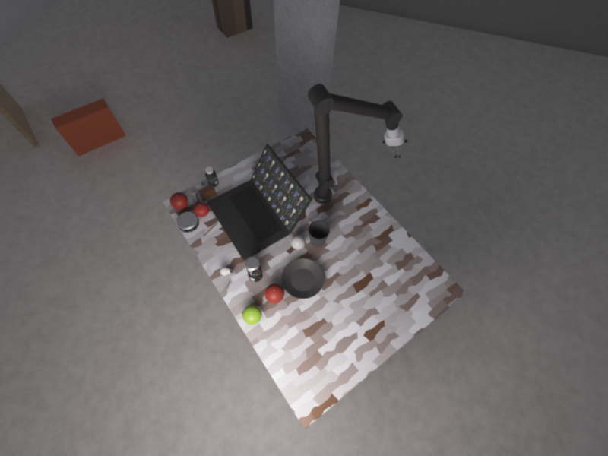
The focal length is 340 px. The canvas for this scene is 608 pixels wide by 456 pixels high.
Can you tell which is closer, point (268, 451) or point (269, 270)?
point (269, 270)

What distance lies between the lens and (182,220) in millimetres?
1391

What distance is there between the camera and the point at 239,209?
1451 millimetres

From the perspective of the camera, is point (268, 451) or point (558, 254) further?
point (558, 254)

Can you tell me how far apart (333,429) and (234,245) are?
1210 mm

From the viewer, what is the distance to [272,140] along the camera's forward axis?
9.240 feet

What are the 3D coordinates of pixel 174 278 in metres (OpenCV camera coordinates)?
(-0.852, 0.332, 2.225)

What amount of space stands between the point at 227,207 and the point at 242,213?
7.4 cm

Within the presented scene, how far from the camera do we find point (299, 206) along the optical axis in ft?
4.358

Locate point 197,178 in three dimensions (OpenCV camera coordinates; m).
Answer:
(-0.824, -0.378, 2.611)

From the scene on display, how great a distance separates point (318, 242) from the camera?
4.376ft

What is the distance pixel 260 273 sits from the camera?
1.260 meters

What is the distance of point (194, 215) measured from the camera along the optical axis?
1.405 metres

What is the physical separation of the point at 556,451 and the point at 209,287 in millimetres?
2173

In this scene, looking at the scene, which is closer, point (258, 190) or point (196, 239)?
point (196, 239)

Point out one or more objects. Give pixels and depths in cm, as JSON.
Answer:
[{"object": "can", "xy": [254, 268], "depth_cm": 119.7}, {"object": "block", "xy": [207, 192], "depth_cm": 145.4}, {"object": "plate", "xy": [302, 278], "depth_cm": 132.0}, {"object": "cup", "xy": [318, 232], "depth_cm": 140.2}]

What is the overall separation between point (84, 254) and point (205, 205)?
4.628 ft

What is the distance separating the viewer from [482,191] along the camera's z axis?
2630 millimetres
